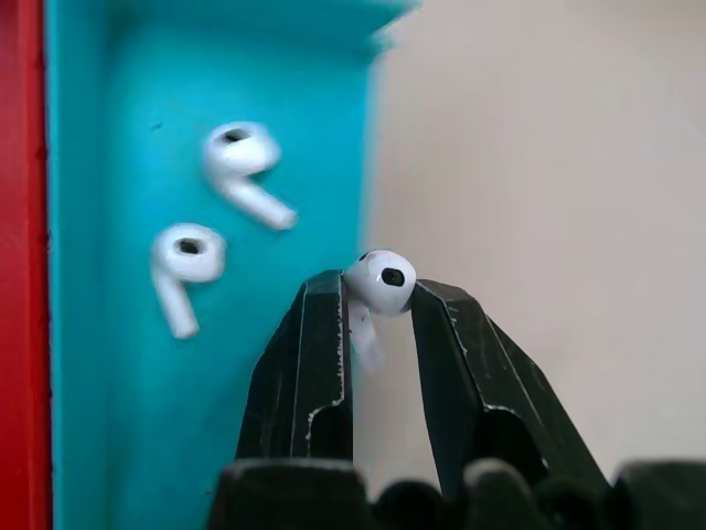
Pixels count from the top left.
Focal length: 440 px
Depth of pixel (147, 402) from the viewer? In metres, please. 0.12 metres
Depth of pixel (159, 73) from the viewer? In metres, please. 0.12 metres
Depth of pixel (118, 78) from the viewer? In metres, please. 0.11 metres
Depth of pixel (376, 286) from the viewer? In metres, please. 0.10 metres
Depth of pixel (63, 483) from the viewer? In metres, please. 0.09 metres
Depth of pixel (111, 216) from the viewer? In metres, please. 0.12 metres
